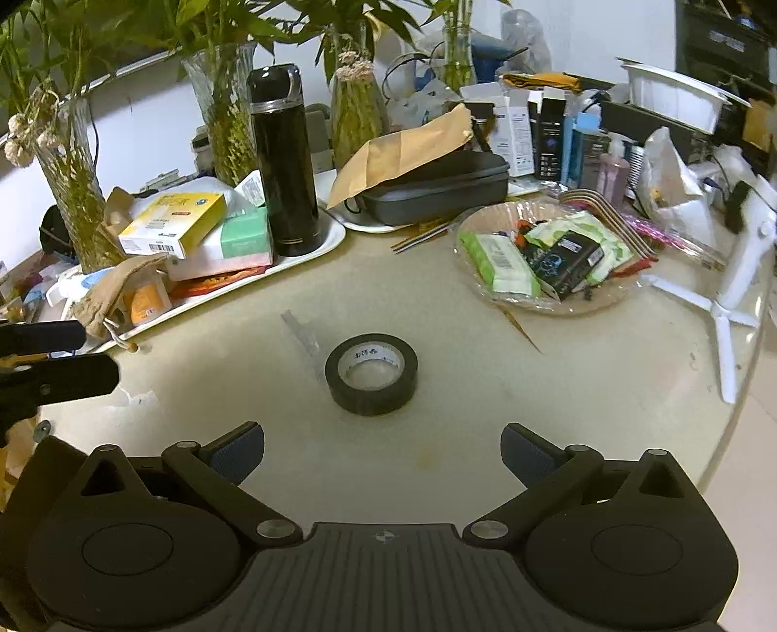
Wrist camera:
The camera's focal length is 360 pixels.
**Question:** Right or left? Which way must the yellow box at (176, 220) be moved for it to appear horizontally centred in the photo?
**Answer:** Right

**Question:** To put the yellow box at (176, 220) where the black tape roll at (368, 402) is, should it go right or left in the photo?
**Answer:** Right

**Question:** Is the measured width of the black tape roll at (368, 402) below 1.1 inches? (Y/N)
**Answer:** N

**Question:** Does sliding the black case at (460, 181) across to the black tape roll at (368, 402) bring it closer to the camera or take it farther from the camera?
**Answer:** Closer

